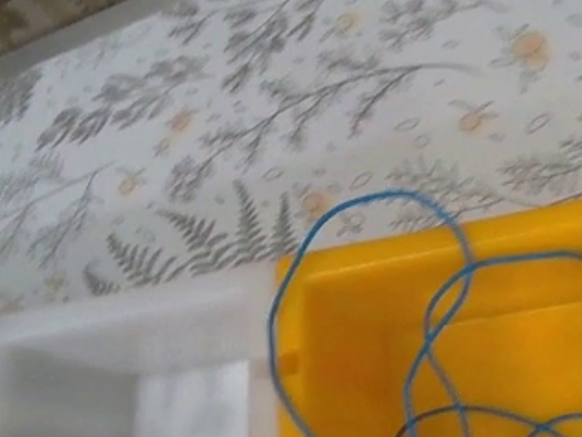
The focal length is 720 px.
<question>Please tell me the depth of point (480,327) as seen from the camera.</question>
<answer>267 mm</answer>
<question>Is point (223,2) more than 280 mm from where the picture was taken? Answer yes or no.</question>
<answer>yes</answer>
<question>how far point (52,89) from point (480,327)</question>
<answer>287 mm</answer>
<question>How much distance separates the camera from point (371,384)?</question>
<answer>254 mm</answer>
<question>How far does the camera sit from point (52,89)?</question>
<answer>431 mm</answer>
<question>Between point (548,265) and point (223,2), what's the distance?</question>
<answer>253 mm</answer>
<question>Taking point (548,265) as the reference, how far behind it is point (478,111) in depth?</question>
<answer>95 mm</answer>
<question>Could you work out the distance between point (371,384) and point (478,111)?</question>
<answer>128 mm</answer>
